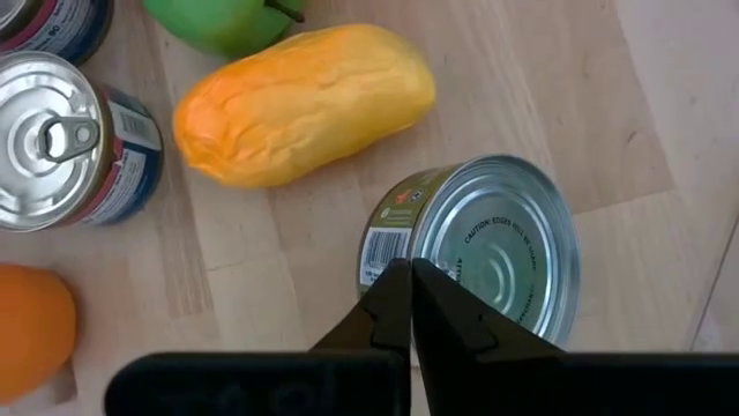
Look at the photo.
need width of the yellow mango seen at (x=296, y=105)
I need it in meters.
0.052
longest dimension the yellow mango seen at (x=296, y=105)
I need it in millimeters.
109
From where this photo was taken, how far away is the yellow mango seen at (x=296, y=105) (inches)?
5.8
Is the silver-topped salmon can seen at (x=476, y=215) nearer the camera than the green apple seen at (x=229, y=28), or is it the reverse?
silver-topped salmon can
